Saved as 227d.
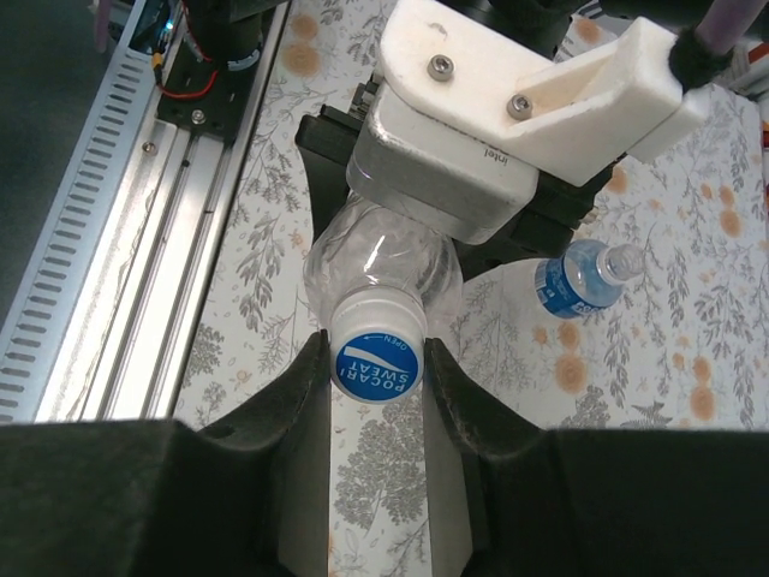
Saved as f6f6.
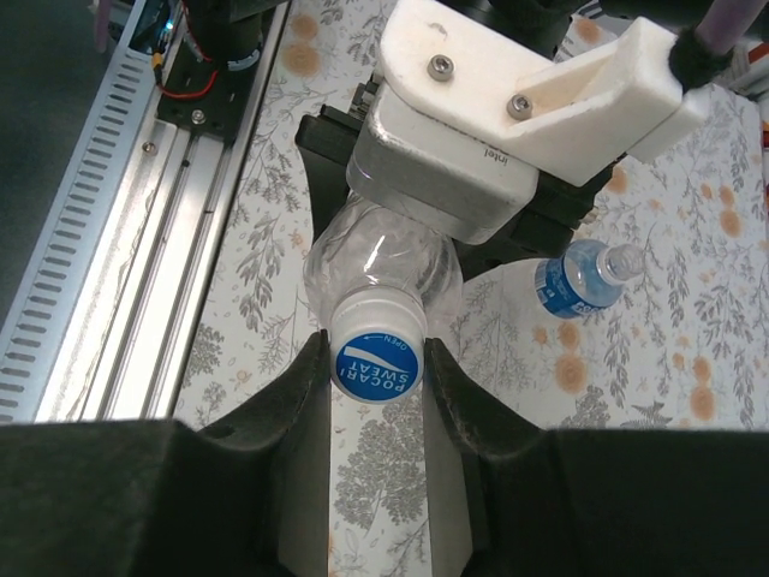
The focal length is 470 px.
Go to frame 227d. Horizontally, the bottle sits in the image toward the right.
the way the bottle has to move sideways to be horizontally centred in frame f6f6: left.
